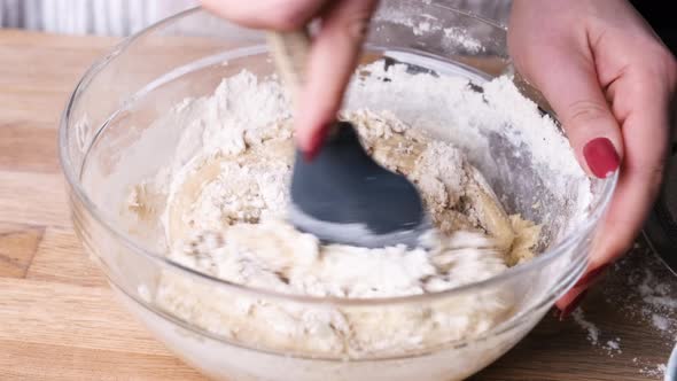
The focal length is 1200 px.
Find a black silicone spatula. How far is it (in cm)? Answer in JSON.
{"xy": [345, 179], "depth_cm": 59.9}
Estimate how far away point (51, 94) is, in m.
0.84
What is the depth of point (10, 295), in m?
0.69
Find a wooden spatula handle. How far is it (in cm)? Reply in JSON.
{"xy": [290, 56], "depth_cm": 54.2}
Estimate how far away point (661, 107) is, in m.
0.66
